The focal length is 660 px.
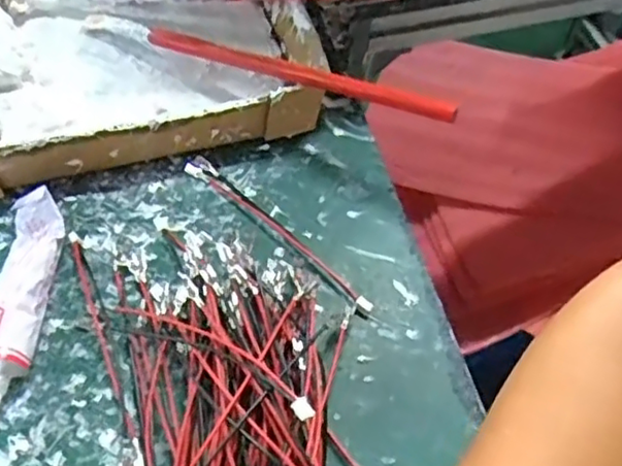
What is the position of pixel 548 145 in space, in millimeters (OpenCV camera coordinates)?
(353, -130, 993)

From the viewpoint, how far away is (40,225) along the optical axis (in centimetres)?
34.2

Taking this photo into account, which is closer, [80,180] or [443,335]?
[443,335]

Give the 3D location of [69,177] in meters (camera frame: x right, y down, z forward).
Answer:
(-0.140, -0.032, 0.375)

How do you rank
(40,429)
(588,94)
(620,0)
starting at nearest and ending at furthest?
1. (40,429)
2. (620,0)
3. (588,94)

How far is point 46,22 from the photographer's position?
0.452 metres

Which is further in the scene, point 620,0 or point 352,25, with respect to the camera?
point 620,0

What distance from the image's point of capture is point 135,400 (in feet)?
0.999

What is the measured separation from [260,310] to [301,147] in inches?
5.14

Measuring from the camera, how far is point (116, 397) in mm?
306

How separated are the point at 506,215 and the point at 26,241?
0.691 metres

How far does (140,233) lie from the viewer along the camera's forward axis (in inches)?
14.04

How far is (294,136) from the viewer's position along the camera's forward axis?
40.0 cm

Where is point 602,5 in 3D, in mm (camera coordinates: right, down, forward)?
(240, -187, 552)

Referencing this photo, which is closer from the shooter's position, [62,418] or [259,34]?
[62,418]

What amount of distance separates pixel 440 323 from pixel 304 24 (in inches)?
8.24

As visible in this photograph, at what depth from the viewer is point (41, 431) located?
0.975 feet

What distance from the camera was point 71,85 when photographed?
16.53 inches

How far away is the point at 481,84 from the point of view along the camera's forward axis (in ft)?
3.324

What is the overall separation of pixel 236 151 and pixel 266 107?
1.43 inches

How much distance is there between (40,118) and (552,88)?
84.3cm

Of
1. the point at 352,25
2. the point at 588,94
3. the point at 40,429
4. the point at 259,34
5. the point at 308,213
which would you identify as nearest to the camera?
the point at 40,429

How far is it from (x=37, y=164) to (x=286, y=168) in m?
0.141
